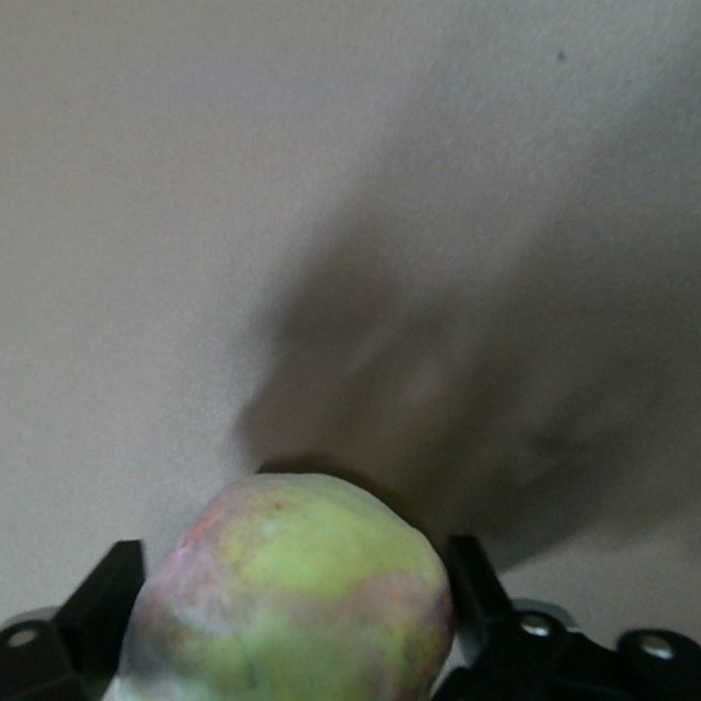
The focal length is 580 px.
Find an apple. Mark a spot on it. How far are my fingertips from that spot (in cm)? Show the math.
Where the fingertips would meet: pixel (298, 555), depth ≈ 16.4 cm
Apple: pixel (297, 592), depth ≈ 11.0 cm
Ahead = object depth - fingertip depth = 11.0 - 16.4 = -5.4 cm
Right of the fingertips ≈ 0.3 cm
Down from the fingertips ≈ -1.2 cm
Total distance = √(ahead² + right² + down²) = √((-5.4)² + 0.3² + (-1.2)²) = 5.5 cm
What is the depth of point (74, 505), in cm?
19.4
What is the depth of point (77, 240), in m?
0.16
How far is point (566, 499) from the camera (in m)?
0.14
